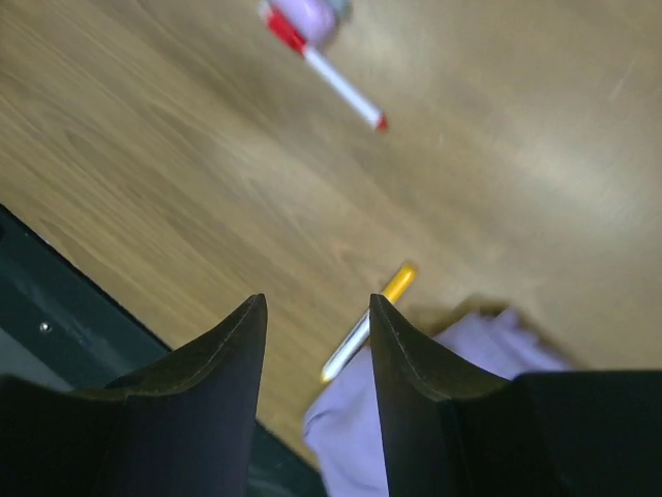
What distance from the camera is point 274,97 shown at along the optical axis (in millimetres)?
291

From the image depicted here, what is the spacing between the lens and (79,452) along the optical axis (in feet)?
0.151

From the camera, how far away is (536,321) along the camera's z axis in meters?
0.286

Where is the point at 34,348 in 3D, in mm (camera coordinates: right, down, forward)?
(-324, 106, 435)

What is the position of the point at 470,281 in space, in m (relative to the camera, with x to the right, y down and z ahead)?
(0.097, 0.022, 0.290)

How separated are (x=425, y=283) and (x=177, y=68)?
24.6 centimetres

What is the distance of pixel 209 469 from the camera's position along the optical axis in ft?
0.264

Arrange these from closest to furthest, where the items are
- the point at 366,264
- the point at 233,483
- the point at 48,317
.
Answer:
the point at 233,483 < the point at 366,264 < the point at 48,317

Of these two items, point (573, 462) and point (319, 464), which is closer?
point (573, 462)

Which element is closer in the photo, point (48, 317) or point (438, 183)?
point (438, 183)

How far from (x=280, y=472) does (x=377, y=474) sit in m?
0.115

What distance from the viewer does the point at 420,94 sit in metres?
0.265

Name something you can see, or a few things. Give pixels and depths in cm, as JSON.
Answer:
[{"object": "yellow-capped pen", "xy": [357, 341], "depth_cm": 31.7}]

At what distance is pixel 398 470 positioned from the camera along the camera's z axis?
0.085 m

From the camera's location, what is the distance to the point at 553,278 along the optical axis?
0.900 ft

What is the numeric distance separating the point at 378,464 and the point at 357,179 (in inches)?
8.77

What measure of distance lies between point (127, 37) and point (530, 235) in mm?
330

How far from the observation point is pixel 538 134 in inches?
9.96
